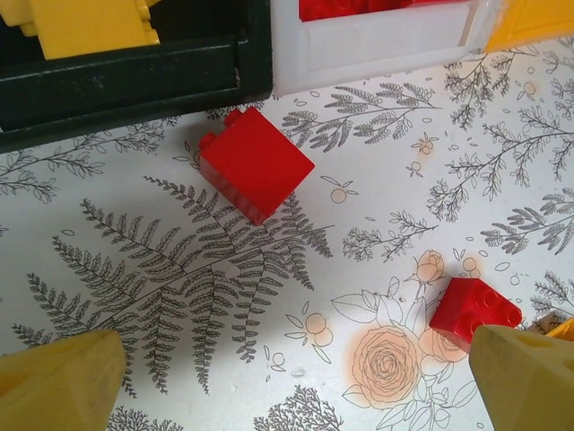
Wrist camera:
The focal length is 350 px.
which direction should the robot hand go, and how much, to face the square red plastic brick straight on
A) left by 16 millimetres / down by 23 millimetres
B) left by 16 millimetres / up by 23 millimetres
B
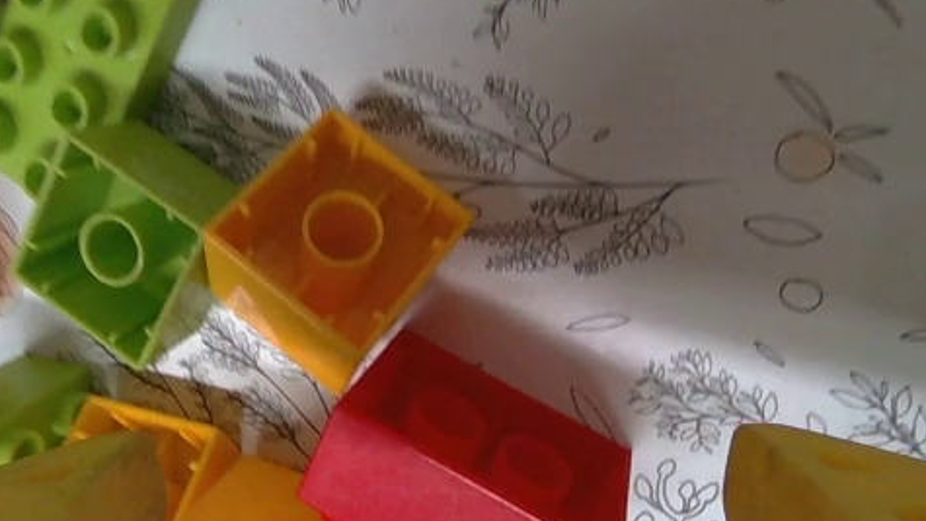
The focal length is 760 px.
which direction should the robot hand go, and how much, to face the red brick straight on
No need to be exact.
right by 5 millimetres / down by 17 millimetres
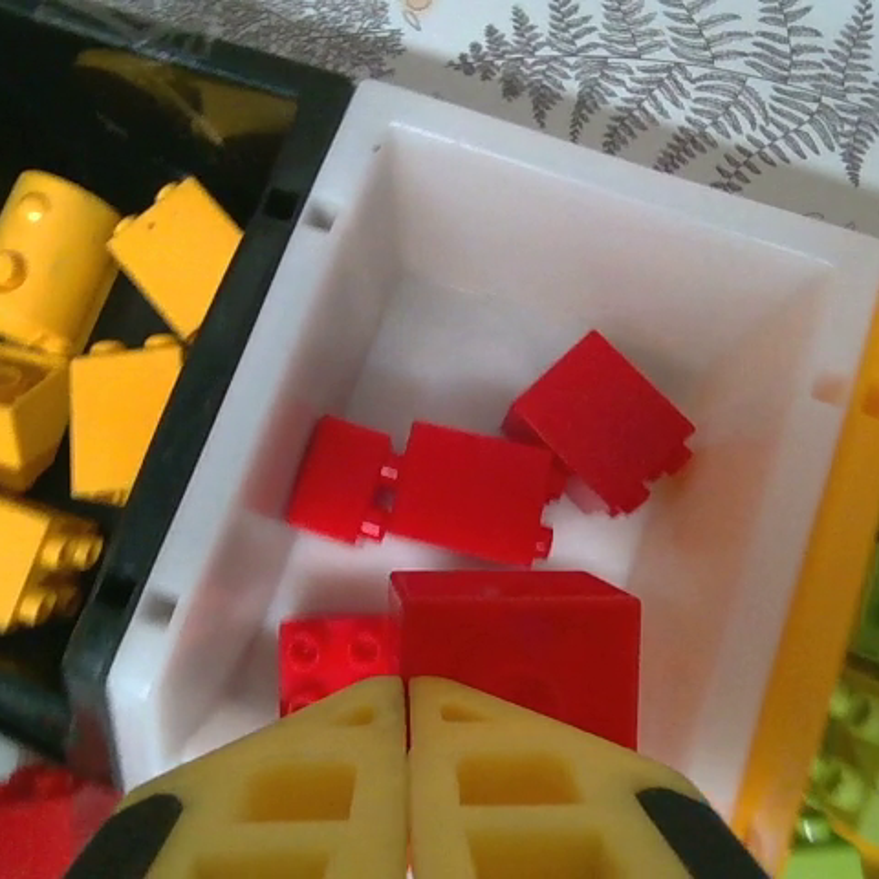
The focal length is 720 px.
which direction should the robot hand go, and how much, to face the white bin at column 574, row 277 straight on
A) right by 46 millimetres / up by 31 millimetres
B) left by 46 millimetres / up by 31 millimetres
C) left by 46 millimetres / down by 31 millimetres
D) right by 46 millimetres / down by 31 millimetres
A
